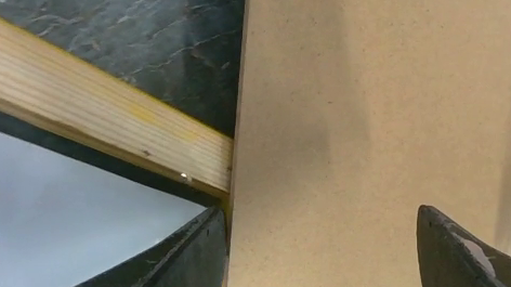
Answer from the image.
Taken left-right from the claw, the brown backing board at 429,12 is located 2 inches to the right.
The remaining forward travel before the fingers are even with the brown backing board at 429,12 is 4 inches.
